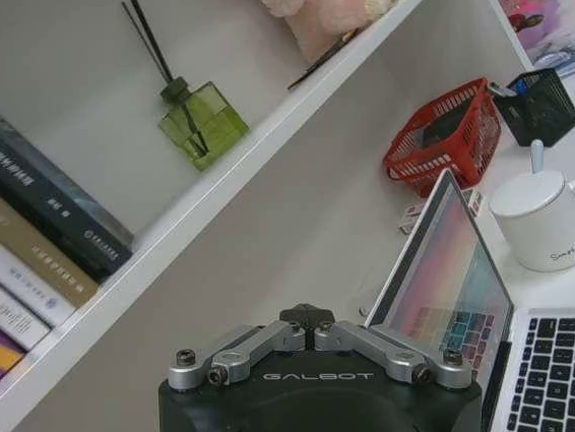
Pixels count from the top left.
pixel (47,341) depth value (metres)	0.266
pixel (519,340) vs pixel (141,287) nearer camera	pixel (141,287)
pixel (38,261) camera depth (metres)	0.276
